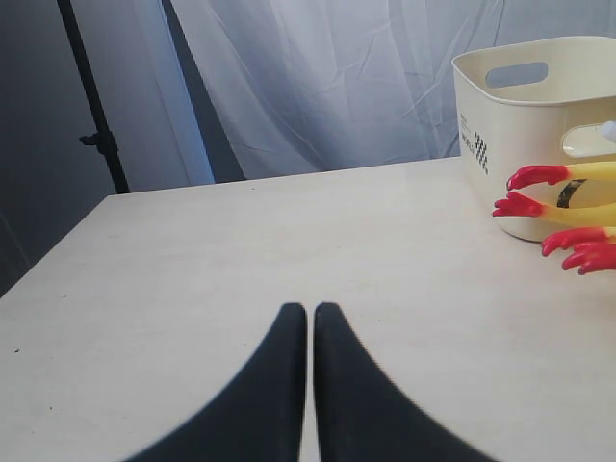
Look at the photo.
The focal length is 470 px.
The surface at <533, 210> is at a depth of 42 cm.
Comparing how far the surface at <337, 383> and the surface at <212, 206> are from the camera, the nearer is the surface at <337, 383>.
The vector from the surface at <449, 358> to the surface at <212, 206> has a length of 40 cm.
